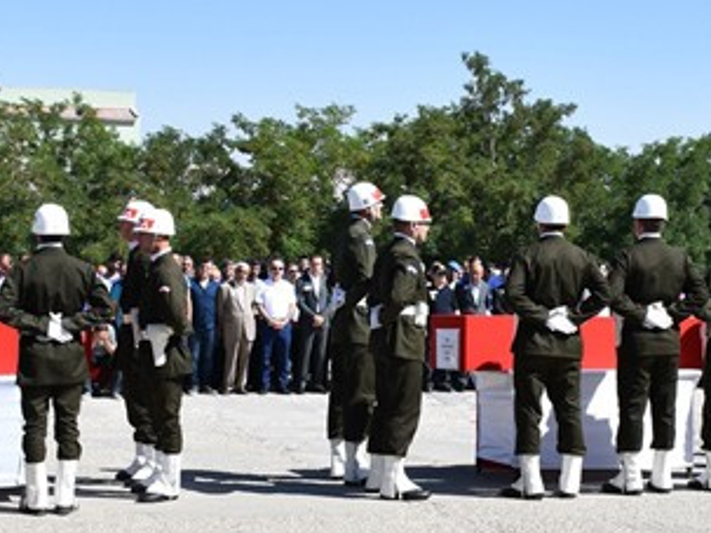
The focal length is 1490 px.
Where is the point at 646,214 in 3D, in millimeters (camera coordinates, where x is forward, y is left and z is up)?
(12226, -2388, 422)

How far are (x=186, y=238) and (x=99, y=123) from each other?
26.8 feet

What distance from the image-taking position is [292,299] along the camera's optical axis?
2306cm

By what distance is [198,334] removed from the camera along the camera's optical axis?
74.6 feet

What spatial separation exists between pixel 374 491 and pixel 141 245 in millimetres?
2702

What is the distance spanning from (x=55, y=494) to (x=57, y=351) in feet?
3.89

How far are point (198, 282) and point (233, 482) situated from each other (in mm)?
10747

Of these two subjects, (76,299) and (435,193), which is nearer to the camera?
(76,299)

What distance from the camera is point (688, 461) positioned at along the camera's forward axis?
43.6ft

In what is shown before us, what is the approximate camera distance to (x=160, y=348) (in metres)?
11.5

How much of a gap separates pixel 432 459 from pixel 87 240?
33142 mm

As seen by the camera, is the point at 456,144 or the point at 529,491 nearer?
the point at 529,491

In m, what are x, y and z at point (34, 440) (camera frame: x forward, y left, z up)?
(10.94, 2.36, -1.27)

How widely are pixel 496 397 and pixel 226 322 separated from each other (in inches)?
402

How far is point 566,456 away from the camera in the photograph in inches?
467

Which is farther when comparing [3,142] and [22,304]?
[3,142]

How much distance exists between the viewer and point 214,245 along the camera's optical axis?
47006 millimetres

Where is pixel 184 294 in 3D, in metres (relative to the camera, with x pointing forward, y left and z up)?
(11.41, 1.31, -0.22)

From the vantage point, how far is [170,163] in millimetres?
50920

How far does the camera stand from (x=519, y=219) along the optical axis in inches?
1879

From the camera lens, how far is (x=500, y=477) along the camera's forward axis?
13018mm
